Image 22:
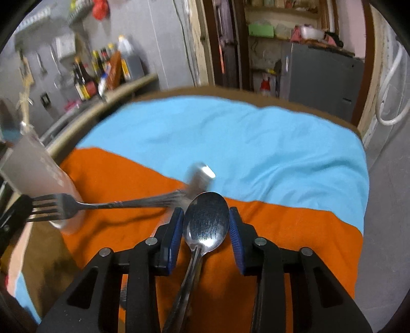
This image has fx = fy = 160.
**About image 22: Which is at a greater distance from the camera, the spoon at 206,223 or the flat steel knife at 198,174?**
The farther one is the flat steel knife.

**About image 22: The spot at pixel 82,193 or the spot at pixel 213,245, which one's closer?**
That would be the spot at pixel 213,245.

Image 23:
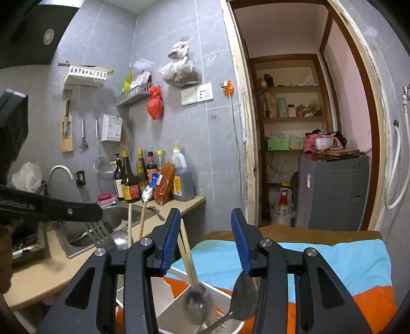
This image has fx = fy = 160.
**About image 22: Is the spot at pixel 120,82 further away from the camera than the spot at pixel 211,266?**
Yes.

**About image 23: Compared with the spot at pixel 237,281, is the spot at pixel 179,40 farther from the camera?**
Yes.

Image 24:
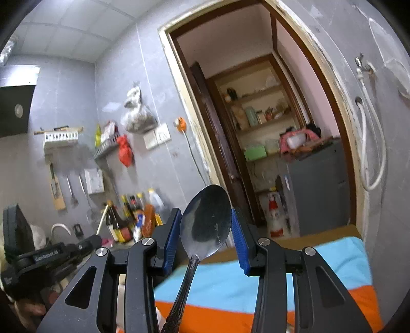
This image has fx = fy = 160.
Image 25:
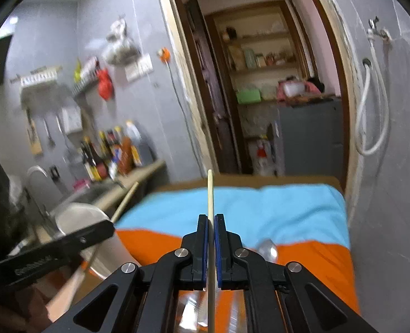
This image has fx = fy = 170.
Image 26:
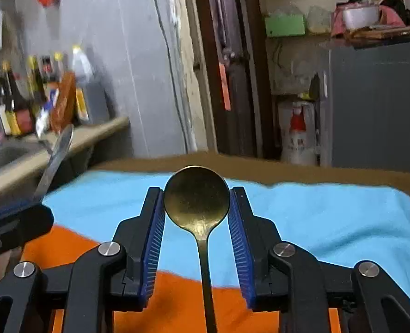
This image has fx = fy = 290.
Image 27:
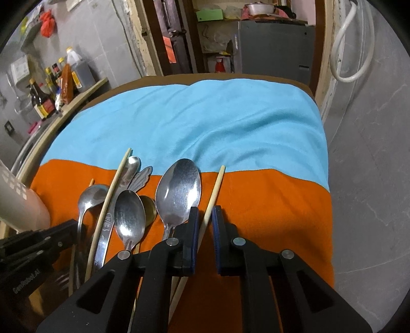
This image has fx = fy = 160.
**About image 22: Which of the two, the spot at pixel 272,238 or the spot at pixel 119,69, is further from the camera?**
It would be the spot at pixel 119,69.

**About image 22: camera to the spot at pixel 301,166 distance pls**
It's 14.7 centimeters away.

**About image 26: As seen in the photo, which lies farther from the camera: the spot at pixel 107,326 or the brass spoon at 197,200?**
the brass spoon at 197,200

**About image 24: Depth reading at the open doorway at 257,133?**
Maybe 185.2 centimeters.

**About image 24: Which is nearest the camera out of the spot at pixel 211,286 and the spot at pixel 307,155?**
The spot at pixel 211,286 is closer to the camera.

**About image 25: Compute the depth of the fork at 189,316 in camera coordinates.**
It's about 15.7 centimeters away.

